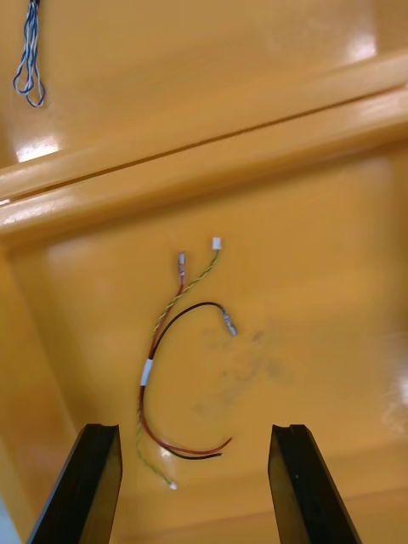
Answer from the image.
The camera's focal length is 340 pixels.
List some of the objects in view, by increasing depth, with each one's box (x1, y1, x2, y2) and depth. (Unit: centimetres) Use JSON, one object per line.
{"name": "yellow plastic bin", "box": [0, 0, 408, 544], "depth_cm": 15.9}
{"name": "blue and white cable", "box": [13, 0, 46, 108], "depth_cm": 21.3}
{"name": "red and black wire harness", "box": [139, 252, 236, 461], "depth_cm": 27.0}

